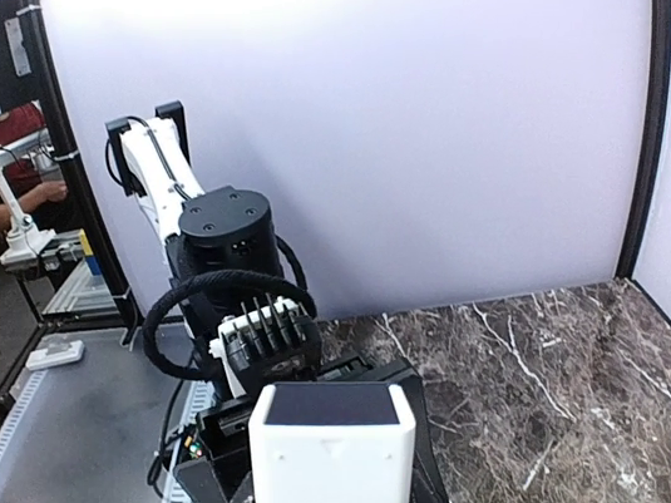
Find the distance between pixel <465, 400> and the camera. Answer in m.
0.557 m, roughly.

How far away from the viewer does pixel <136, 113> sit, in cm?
I'd estimate 59.1 cm.

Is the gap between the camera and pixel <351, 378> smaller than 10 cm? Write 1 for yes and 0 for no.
0

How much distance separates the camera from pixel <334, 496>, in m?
Pixel <334, 496> sits about 0.068 m away.

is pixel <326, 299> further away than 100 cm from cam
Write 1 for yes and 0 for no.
0

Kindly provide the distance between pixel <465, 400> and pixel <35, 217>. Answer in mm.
I'd say 1312 mm.

